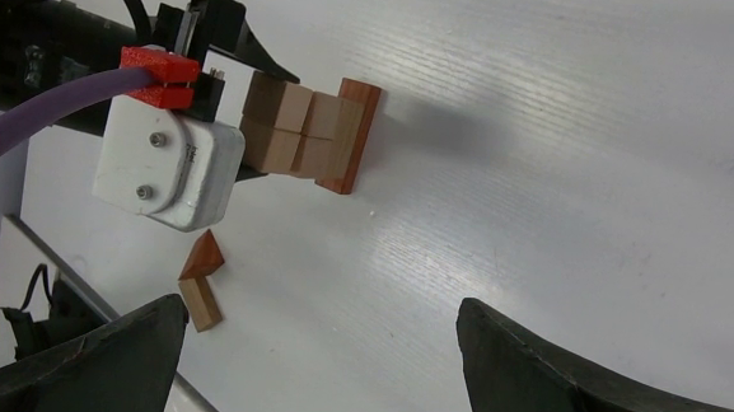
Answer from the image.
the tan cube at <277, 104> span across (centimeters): 2.9
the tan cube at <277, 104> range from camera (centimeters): 31.5
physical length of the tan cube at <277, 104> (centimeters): 4.2
